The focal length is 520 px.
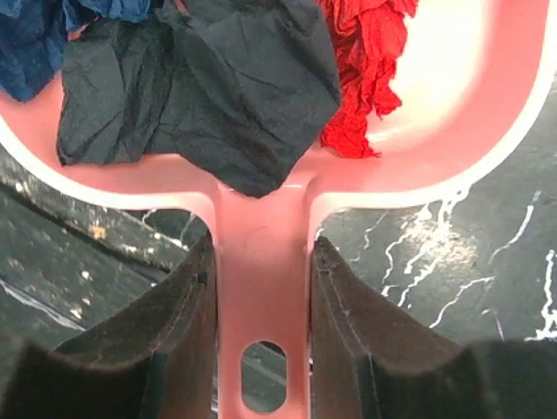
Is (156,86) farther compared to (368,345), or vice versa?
(156,86)

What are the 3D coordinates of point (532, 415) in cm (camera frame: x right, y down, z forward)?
(1.6, 1.3, 3.3)

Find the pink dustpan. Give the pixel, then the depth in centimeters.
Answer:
(469, 83), 14.6 centimeters

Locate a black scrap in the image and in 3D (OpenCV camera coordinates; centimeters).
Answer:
(218,42), at (-1.3, -3.5, 10.6)

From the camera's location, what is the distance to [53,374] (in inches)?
1.60

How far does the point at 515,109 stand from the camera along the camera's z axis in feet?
0.421

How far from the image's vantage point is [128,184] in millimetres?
128

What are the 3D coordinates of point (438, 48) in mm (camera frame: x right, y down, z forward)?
(46, -46, 145)

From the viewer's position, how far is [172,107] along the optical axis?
123mm

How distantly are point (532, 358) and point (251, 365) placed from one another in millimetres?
359

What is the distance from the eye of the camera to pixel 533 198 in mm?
311

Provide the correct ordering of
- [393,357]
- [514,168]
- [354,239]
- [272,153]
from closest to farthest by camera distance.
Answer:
[393,357] < [272,153] < [514,168] < [354,239]

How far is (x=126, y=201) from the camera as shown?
4.94 inches

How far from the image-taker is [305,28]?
10.7 cm

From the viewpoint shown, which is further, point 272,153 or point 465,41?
point 465,41

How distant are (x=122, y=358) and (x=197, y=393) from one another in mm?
32

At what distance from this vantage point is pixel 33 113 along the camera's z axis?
12.7cm

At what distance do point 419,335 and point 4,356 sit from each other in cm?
6.2

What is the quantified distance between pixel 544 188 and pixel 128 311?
287 mm
